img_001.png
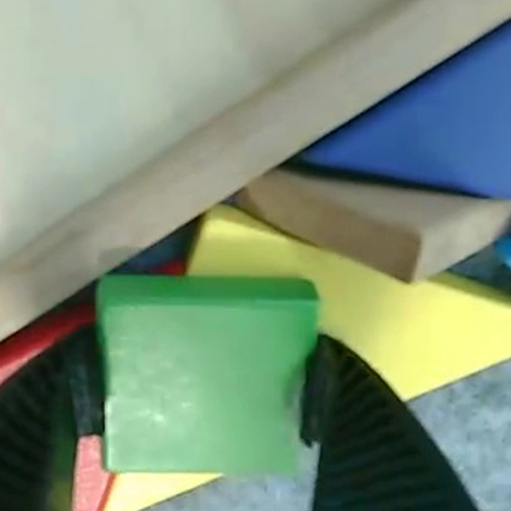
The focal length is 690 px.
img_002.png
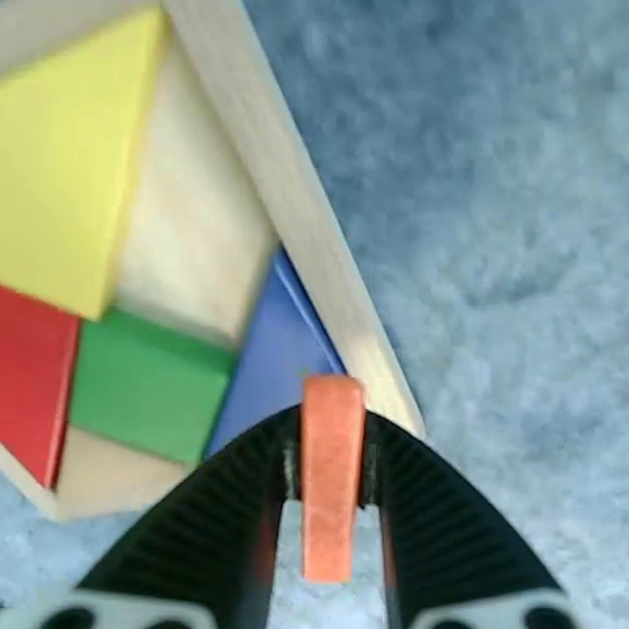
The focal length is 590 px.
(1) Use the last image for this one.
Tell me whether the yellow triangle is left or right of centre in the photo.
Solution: left
